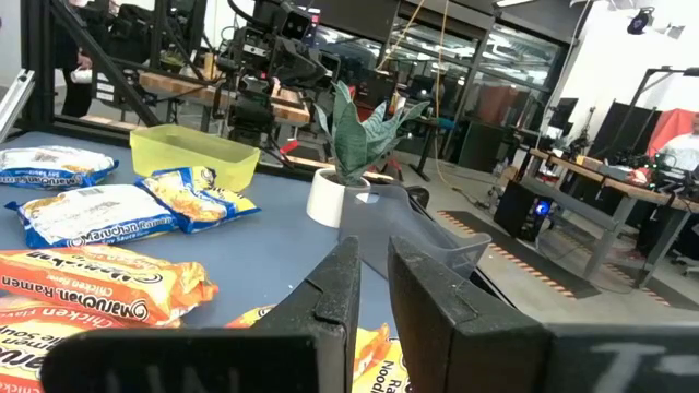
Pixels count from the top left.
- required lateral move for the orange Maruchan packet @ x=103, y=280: Left.
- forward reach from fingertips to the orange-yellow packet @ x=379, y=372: 4.0 inches.
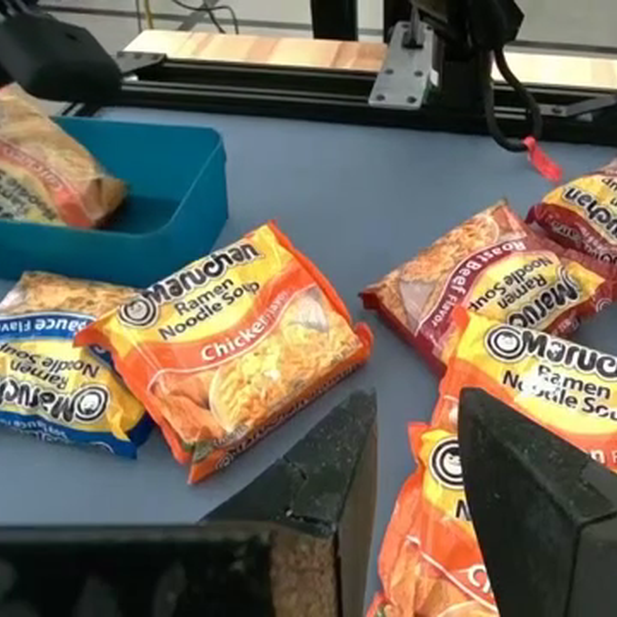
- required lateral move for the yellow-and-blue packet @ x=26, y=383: Left.
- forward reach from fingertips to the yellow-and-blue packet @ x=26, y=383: 7.1 inches.
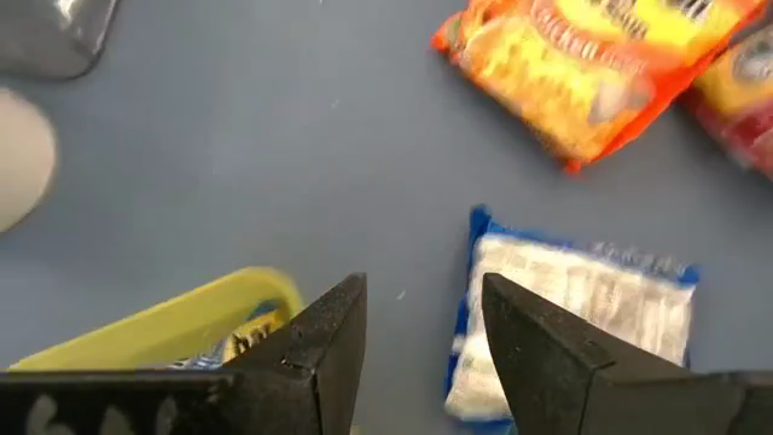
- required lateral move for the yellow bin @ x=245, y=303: Left.
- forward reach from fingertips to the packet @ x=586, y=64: 5.4 inches.
